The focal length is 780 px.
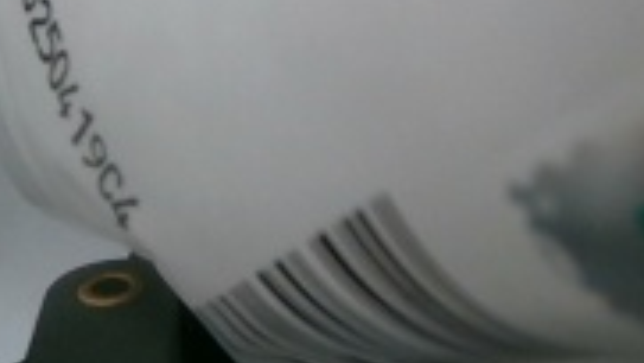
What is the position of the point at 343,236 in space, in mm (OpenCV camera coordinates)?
(2, 4, 55)

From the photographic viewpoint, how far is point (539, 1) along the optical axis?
0.040 metres

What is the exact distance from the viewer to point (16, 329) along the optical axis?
19.9cm

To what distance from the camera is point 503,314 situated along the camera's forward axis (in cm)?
5.1

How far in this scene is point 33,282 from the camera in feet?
0.677

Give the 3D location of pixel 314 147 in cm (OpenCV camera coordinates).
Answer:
(0.0, -0.2, 5.3)

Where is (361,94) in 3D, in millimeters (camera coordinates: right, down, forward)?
(2, -6, 48)

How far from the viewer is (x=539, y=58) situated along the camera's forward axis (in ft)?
0.135

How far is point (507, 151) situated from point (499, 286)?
1.0cm

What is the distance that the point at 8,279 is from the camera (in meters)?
0.211

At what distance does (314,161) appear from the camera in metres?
0.053

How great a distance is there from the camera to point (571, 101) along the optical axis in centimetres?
4.1

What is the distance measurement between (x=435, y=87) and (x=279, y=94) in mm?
12

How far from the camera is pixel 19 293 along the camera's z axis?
0.675 feet
